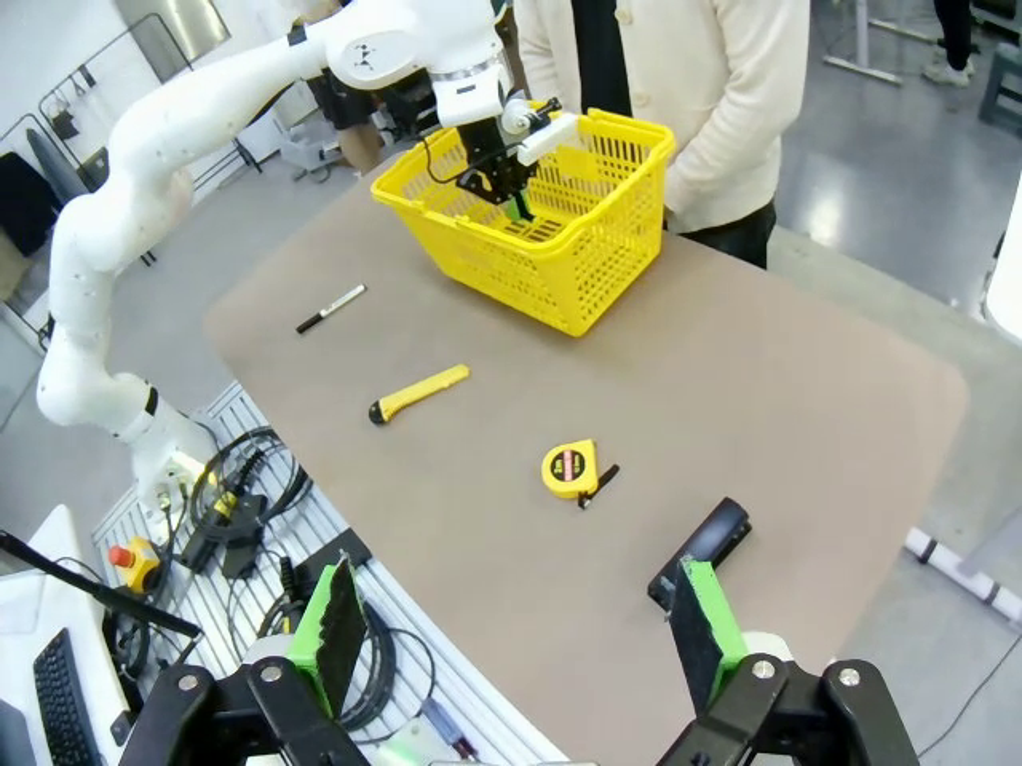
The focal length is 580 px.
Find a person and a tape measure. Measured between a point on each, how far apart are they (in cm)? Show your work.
Person: at (703, 82), depth: about 68.6 cm
Tape measure: at (570, 466), depth: about 61.2 cm
Offset across the image: about 54.6 cm
Depth offset = 68.6 - 61.2 = 7.4 cm
Total distance = sqrt(offset across the image^2 + depth offset^2) = sqrt(54.6^2 + 7.4^2) = 55.1 cm
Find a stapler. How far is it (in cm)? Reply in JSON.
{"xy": [714, 532], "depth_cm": 49.1}
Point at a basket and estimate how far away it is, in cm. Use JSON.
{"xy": [559, 264], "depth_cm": 59.5}
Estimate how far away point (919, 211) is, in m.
1.84
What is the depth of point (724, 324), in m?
0.68
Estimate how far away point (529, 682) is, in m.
0.51
